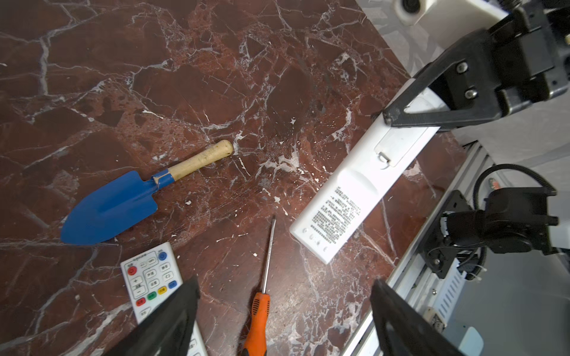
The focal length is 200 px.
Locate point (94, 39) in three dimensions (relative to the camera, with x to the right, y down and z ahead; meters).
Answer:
(-0.275, -0.187, 0.290)

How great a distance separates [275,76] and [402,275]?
41.6 centimetres

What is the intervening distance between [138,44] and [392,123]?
378 mm

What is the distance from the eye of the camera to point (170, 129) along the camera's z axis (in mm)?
291

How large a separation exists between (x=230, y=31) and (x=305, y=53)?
15.6cm

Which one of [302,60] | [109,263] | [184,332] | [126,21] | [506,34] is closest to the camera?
[184,332]

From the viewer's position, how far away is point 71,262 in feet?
0.713

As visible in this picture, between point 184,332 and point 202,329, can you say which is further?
point 202,329

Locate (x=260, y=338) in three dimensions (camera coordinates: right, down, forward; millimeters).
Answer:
(-28, 180, 239)

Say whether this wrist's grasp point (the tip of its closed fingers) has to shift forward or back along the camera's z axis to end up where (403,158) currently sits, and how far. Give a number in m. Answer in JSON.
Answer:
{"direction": "forward", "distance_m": 0.089}

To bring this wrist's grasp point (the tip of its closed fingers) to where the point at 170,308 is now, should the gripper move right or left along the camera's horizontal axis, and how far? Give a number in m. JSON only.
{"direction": "left", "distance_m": 0.042}

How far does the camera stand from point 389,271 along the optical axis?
13.89 inches

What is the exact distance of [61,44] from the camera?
0.273 m

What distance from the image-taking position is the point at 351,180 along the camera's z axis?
186 mm

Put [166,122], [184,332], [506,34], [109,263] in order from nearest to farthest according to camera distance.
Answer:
[184,332] < [506,34] < [109,263] < [166,122]

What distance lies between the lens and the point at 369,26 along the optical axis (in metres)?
0.545

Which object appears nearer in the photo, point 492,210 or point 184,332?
point 184,332

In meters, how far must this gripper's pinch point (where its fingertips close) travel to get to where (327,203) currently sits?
0.107

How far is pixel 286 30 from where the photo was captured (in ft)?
1.409

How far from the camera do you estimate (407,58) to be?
0.595 m

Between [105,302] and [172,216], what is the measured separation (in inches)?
4.07

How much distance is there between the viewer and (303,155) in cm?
35.8

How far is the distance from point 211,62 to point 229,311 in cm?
36.2

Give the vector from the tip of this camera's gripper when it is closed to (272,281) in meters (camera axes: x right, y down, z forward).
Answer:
(-0.015, 0.087, 0.189)

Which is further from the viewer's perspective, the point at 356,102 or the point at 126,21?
the point at 356,102

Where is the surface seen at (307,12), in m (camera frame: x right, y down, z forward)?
(0.056, -0.364, 0.470)

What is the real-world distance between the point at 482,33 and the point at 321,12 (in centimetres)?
43.8
